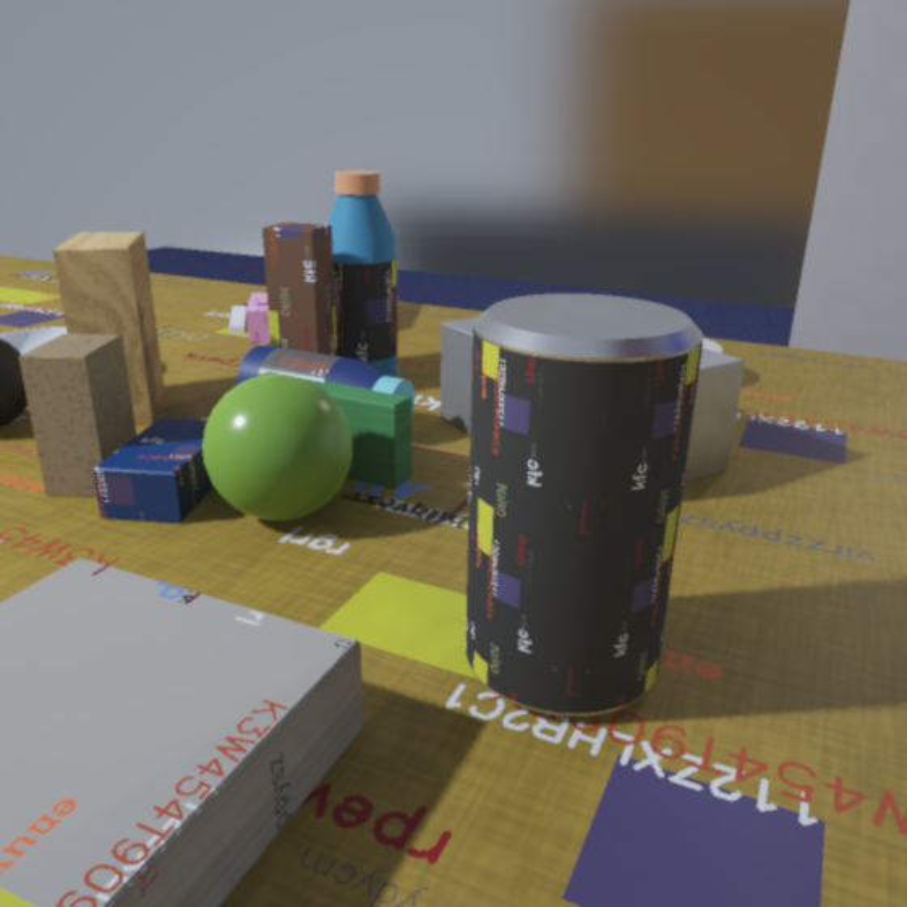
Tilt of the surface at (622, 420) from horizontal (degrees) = 90
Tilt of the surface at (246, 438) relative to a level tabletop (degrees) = 63
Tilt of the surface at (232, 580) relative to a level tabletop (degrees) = 0
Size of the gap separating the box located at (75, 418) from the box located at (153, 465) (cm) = 0.8
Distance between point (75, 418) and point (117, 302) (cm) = 10.6
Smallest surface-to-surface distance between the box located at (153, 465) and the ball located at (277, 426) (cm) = 1.0
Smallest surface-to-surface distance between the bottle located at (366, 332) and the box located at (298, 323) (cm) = 1.8
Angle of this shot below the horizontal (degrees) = 23
